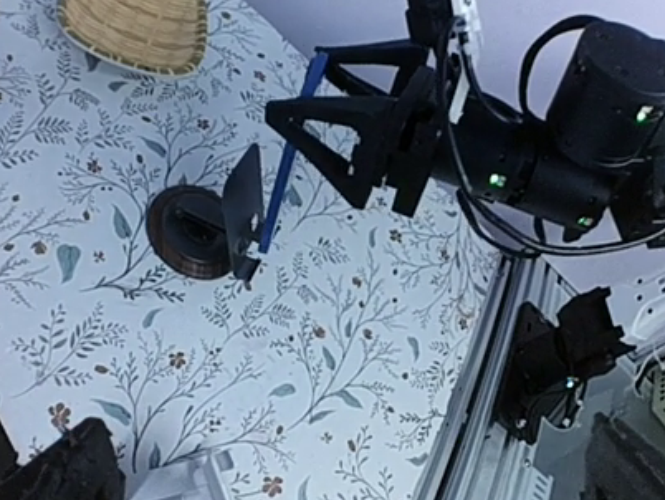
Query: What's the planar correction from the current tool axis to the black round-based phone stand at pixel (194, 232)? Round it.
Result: 14 centimeters left, 16 centimeters down
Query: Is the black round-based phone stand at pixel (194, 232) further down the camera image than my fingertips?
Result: no
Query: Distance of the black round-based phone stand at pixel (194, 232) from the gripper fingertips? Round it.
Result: 40 centimeters
